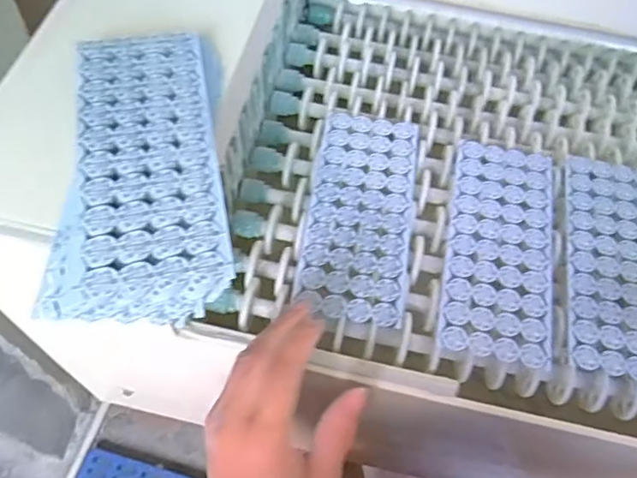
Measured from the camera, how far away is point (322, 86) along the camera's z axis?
1.810ft

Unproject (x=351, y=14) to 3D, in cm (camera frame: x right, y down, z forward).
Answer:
(3.6, -24.4, 61.0)

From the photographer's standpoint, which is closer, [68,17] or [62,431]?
[68,17]

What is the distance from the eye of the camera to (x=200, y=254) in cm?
30.9

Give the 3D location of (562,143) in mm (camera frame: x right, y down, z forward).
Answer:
(228, -89, 526)

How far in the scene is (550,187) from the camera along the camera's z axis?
1.590 ft

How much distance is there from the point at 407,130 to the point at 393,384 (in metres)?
0.230

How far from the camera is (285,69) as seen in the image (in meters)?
0.563

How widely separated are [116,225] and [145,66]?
127mm

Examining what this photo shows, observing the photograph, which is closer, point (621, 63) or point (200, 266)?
point (200, 266)

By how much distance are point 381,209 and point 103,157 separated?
22.0 centimetres

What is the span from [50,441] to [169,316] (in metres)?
1.036

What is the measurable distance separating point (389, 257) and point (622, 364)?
0.600ft

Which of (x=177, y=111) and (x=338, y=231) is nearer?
(x=177, y=111)

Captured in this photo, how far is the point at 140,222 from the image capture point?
1.045 ft

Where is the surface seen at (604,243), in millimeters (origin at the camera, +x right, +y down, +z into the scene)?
(233, 4, 458)

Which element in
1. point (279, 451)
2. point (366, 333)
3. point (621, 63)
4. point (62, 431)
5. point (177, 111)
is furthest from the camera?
point (62, 431)

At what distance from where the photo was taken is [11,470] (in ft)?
3.932

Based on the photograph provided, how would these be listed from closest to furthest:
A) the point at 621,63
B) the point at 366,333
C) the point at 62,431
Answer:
the point at 366,333 → the point at 621,63 → the point at 62,431

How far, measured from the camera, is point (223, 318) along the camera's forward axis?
42.8cm

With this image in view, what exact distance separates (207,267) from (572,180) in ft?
1.132

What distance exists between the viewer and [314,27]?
1.984 ft

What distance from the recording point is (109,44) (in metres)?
0.390
